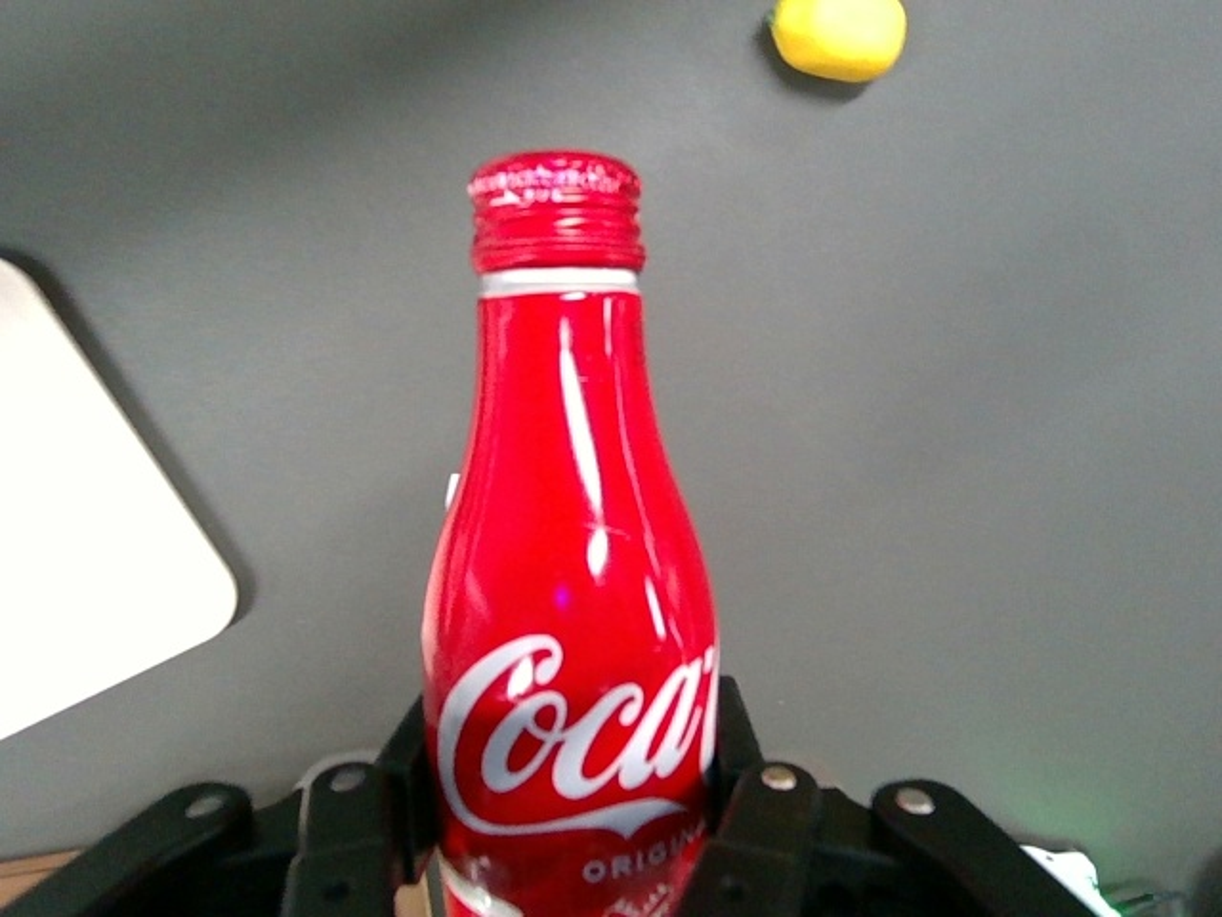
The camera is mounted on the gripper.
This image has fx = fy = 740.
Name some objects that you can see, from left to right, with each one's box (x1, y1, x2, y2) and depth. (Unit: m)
white board: [0, 260, 237, 739]; 0.465 m
yellow lemon: [769, 0, 907, 82]; 0.416 m

